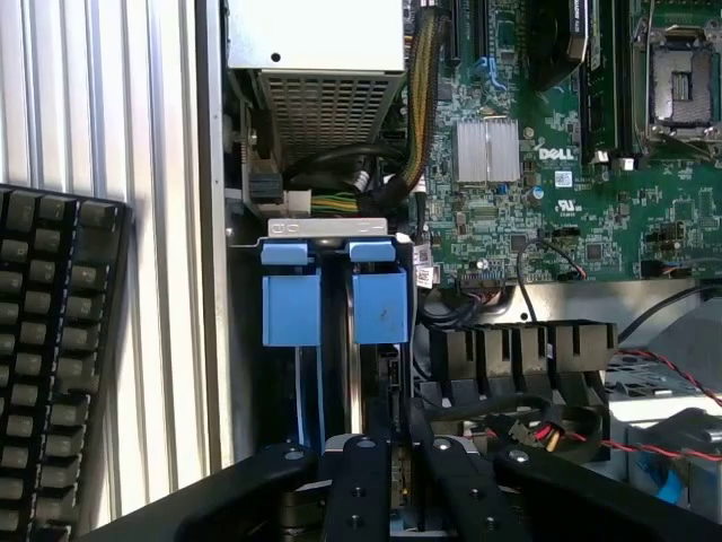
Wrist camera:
Query: Camera distance of point [213, 183]? I need it in cm.
Result: 14.9
Query: Camera distance of the disk at [378, 307]? I need it in cm.
Result: 16.8
Query: Camera distance of point [28, 427]? I need it in cm.
Result: 27.1
Query: Camera distance of point [642, 37]? I need it in cm.
Result: 32.5
Query: Camera distance of the black keyboard at [52, 374]? I need it in cm.
Result: 28.0
Query: Camera distance of point [466, 378]? I need it in cm.
Result: 23.8
Query: What's the distance between the black keyboard at [52, 374] and the disk at [378, 307]? I need it in cm.
Result: 23.8
